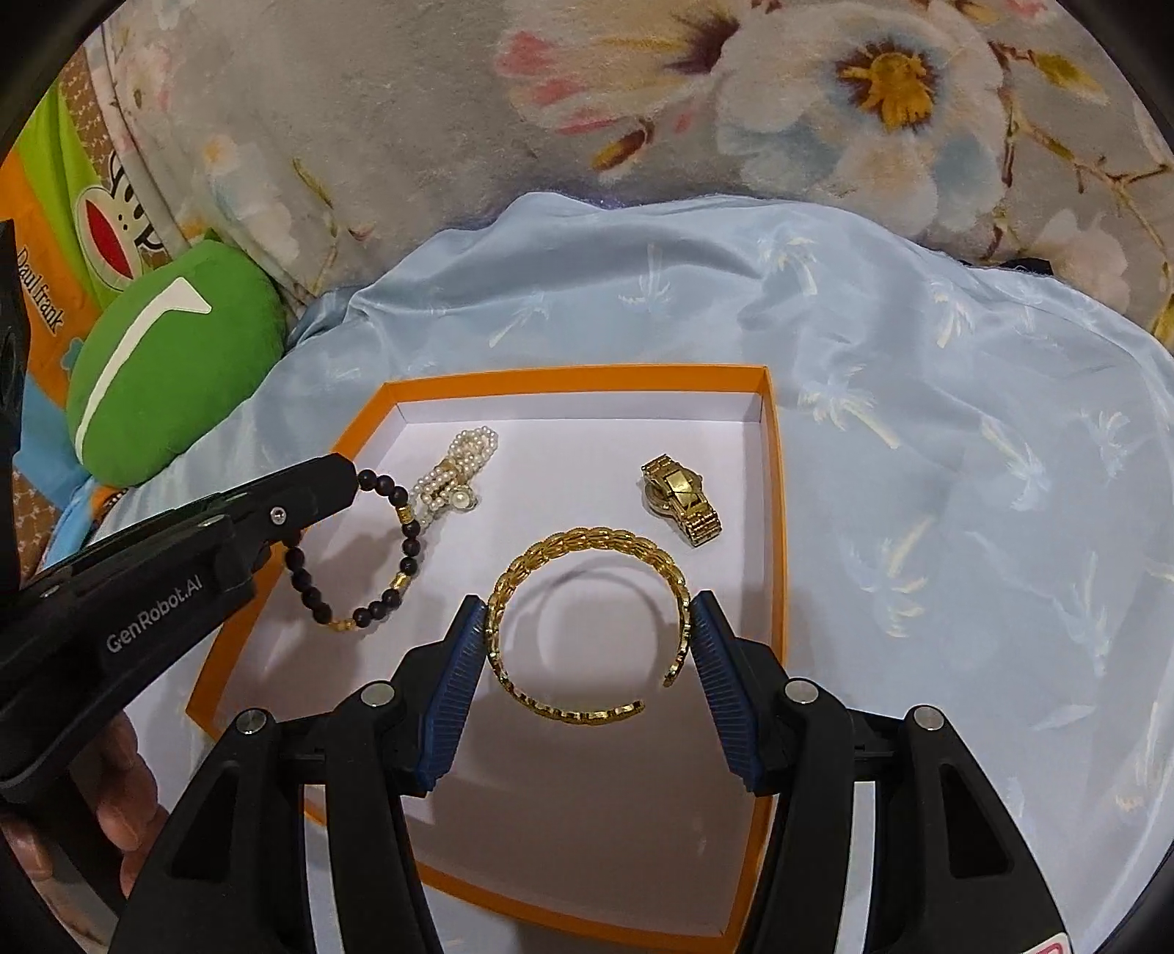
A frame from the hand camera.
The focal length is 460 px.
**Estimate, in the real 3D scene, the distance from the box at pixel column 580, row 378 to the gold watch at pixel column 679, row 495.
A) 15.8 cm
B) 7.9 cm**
B

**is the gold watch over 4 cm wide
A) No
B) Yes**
A

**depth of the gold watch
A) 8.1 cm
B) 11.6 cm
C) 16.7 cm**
C

